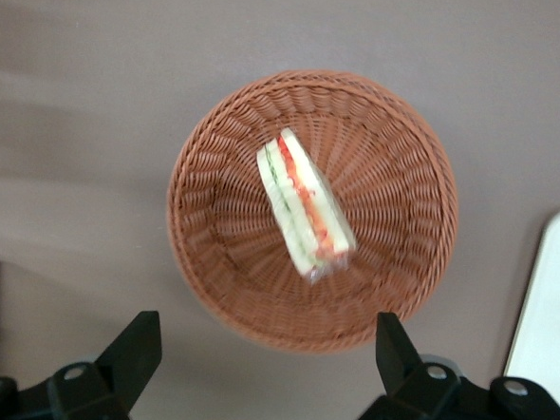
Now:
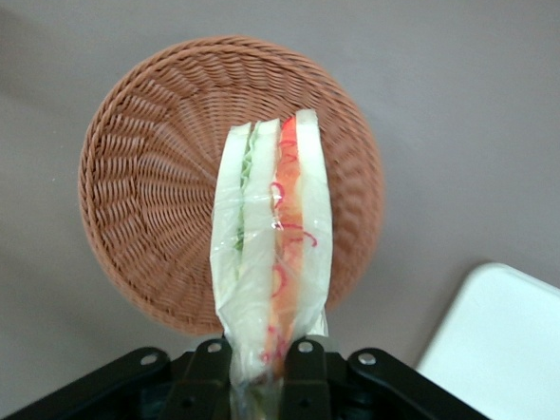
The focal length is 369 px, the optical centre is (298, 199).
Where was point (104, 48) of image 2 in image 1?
[153, 116]
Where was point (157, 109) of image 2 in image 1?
[219, 158]
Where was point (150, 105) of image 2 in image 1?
[213, 156]
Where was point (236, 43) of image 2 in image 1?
[283, 79]
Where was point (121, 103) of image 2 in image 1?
[191, 162]
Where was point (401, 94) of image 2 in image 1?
[438, 79]
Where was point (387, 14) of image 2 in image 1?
[406, 9]
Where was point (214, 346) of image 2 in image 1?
on the gripper
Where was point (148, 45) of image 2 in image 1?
[192, 101]
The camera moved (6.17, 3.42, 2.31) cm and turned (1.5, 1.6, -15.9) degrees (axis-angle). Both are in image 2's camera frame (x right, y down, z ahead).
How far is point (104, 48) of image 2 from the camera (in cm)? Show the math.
Same point in image 1: (153, 116)
Lens distortion: small
Corrected for the turn = (153, 116) rotated by (-1.5, -1.6, 15.9) degrees = (169, 87)
Shift in x = 169 − 104 = 65 px
Pixels from centre = 169 − 298 = -129 px
Depth = (focal length × move right − pixels from centre × move ahead) / shift = (369 × 6.17 − (-129) × 2.31) / 65 = (2276.73 − (-297.99)) / 65 = 2574.72 / 65 = 39.6 cm
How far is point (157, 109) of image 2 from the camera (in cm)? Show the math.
Same point in image 1: (219, 158)
Lens distortion: small
Corrected for the turn = (219, 158) rotated by (-1.5, -1.6, 15.9) degrees = (222, 146)
Shift in x = 222 − 157 = 65 px
Pixels from centre = 222 − 298 = -76 px
Depth = (focal length × move right − pixels from centre × move ahead) / shift = (369 × 6.17 − (-76) × 2.31) / 65 = (2276.73 − (-175.56)) / 65 = 2452.29 / 65 = 37.7 cm
